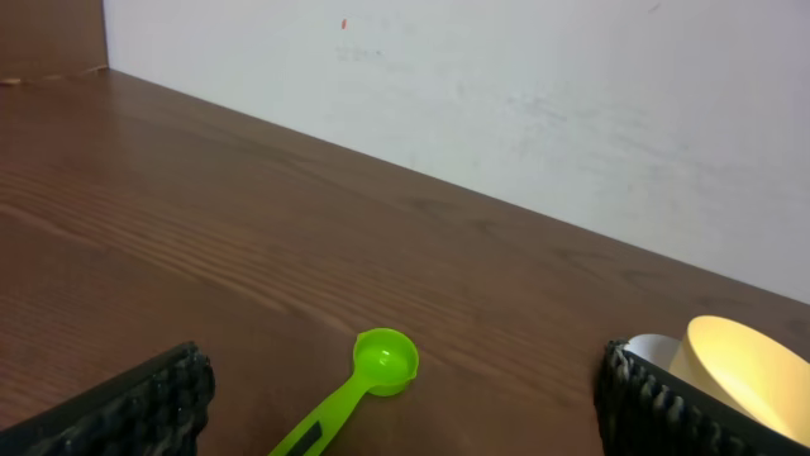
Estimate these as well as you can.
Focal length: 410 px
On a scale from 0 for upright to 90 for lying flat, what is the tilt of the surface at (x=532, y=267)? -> 90°.
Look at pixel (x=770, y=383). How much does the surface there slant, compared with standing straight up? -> 23°.
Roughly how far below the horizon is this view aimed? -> 31°.
